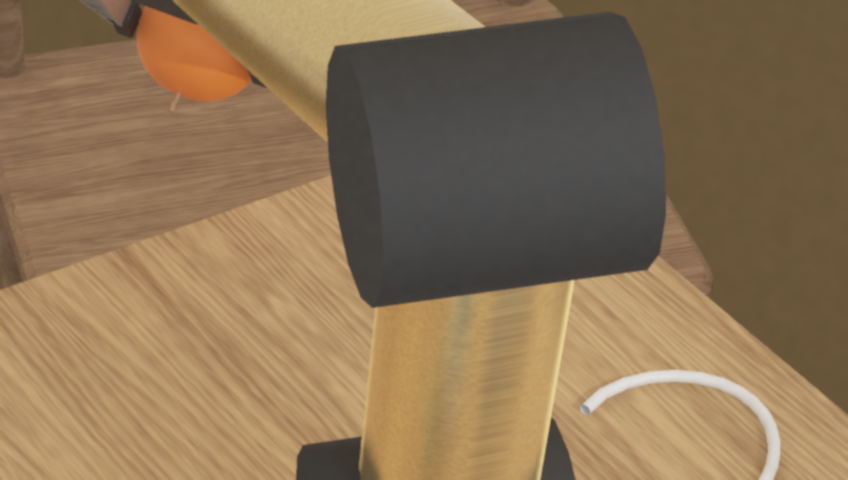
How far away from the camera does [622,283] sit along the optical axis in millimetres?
1736

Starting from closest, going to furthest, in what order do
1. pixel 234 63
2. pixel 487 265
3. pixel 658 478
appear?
pixel 487 265 → pixel 658 478 → pixel 234 63

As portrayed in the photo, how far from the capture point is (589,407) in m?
1.65

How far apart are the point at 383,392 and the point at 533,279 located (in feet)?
0.34

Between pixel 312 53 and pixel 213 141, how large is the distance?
1.33 metres

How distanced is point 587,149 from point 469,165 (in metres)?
0.04

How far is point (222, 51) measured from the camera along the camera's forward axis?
173.1cm

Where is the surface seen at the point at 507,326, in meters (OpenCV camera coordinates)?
(0.027, 0.028, 1.160)

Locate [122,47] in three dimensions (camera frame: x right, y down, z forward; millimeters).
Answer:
(-218, -139, 2621)

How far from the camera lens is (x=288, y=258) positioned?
1752 mm

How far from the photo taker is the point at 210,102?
2.56m

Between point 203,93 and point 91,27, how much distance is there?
1.79m

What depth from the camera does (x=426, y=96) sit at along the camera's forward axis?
110.1cm

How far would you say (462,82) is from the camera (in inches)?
43.51

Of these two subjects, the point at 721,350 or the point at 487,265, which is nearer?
the point at 487,265

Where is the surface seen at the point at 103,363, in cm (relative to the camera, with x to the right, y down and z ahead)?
(-14.9, 5.7, 168.2)

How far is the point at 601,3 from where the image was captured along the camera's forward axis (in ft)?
11.68

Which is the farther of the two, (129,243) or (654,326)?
(129,243)

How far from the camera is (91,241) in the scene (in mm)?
2420

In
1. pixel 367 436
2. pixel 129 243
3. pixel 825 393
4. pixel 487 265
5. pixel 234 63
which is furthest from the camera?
pixel 825 393

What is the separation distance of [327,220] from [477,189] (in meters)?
0.68

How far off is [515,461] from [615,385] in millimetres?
436
